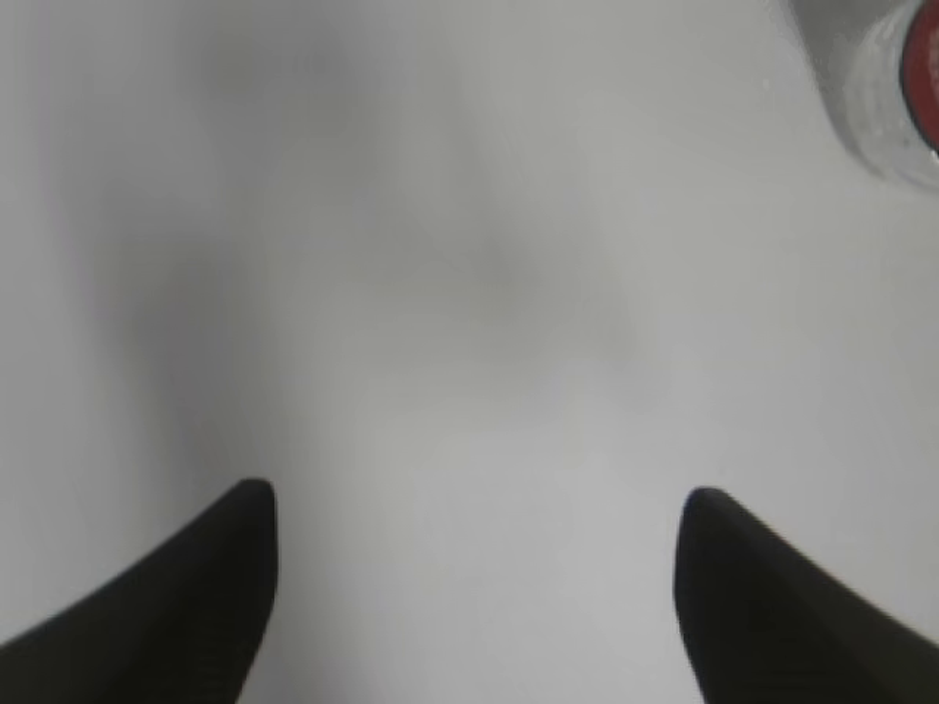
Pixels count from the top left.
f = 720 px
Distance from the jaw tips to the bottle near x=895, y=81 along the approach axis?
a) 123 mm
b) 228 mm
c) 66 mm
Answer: a
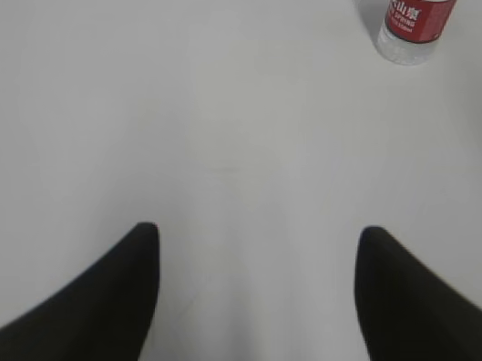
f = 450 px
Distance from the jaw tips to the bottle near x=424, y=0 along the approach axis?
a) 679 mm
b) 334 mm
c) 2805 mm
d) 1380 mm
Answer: b
